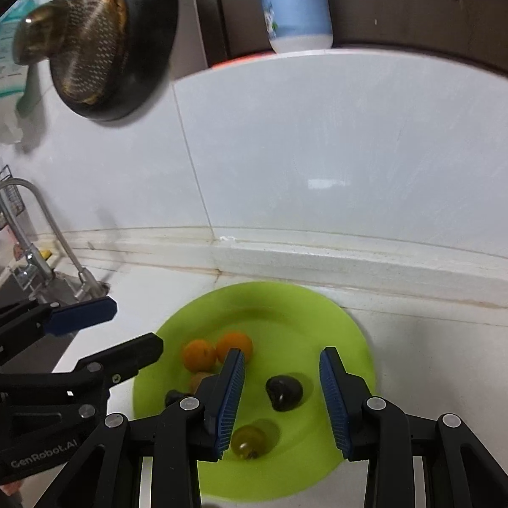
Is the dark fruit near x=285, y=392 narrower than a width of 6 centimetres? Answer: Yes
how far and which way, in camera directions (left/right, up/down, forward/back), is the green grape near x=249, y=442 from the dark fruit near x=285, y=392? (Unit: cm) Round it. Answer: Left 3 centimetres, down 3 centimetres, back 3 centimetres
